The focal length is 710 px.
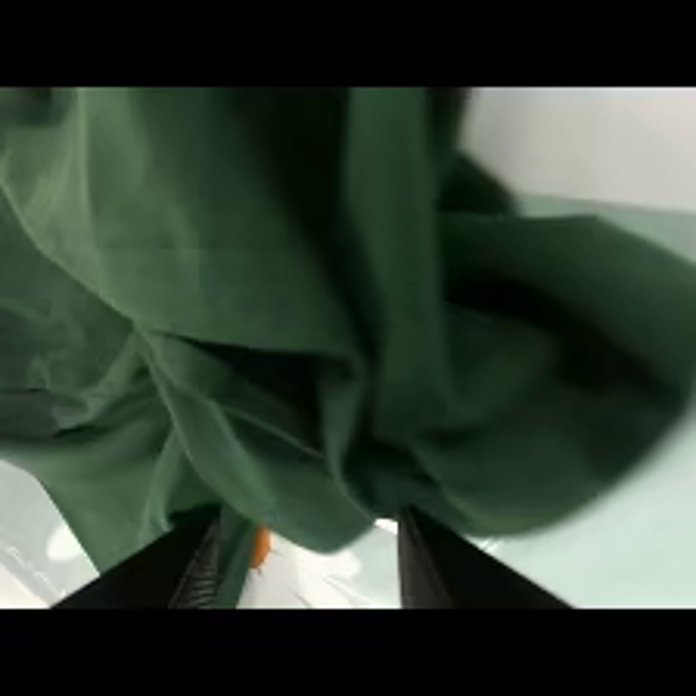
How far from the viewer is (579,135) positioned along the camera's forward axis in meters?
0.154

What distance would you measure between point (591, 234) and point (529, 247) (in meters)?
0.013

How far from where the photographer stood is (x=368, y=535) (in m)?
0.232

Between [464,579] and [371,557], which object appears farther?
[371,557]

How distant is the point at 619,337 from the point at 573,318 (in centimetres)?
1.1

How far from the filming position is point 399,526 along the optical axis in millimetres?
189

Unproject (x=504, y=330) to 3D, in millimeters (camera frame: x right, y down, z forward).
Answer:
(49, -14, 171)

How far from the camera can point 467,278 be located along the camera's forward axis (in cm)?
17.2

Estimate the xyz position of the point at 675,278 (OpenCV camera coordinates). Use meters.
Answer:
(0.077, -0.023, 0.148)

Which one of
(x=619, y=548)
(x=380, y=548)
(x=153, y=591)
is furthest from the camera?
(x=380, y=548)

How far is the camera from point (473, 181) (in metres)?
0.171

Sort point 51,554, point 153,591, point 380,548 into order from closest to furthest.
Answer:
point 153,591, point 380,548, point 51,554

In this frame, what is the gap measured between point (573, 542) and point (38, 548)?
334 millimetres

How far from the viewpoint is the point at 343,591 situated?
0.249 m

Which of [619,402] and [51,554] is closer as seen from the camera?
[619,402]

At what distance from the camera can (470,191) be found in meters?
0.171

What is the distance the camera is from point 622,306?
0.155 metres

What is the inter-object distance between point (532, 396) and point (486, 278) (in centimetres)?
3.1

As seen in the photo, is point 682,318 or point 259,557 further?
point 259,557

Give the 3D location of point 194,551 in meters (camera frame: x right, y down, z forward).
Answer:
(-0.025, 0.037, 0.162)

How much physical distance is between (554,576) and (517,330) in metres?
0.067

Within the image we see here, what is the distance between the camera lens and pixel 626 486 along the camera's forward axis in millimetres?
168
